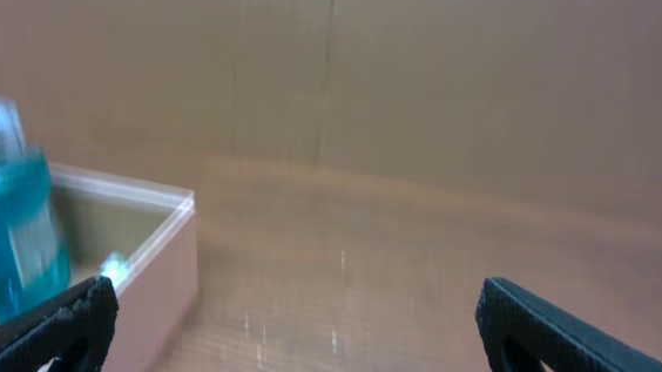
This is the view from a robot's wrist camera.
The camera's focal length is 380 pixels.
Prompt: Estimate the distance between the camera and the bottle at pixel (x=6, y=184). (Unit: m) Number only.
Response: 0.261

Prompt: Should the TCP slide left or right to align with the bottle at pixel (x=6, y=184)?
Response: left

